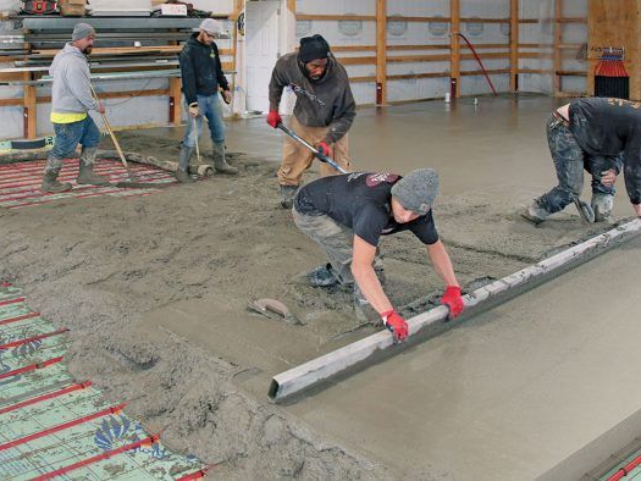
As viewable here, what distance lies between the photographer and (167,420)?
3.45 metres

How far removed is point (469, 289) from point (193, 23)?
7.90m

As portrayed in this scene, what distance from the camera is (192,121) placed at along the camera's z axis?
316 inches

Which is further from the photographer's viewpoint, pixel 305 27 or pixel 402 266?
pixel 305 27

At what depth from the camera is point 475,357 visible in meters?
3.91

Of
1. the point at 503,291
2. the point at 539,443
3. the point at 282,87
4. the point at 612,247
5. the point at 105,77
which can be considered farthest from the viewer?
the point at 105,77

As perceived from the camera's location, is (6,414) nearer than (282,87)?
Yes

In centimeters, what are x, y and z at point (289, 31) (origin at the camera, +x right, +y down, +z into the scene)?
(-49, -339, 1318)

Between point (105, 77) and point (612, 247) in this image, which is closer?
point (612, 247)

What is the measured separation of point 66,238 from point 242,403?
2891mm

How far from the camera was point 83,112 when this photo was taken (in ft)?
24.3

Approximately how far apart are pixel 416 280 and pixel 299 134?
2183 mm

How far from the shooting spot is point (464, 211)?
6.63 metres

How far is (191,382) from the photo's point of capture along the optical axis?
367cm

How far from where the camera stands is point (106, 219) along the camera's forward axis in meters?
6.37

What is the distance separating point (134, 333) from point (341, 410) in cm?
133

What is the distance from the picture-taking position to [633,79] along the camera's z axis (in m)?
15.2

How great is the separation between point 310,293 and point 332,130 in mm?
2002

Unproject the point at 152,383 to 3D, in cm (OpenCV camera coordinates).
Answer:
(-78, 66, 377)

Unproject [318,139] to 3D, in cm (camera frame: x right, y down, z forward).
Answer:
(-2, -82, 659)

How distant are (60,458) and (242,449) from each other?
71cm

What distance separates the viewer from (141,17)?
10.7m

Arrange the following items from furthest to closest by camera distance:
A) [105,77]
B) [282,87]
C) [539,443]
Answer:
[105,77]
[282,87]
[539,443]
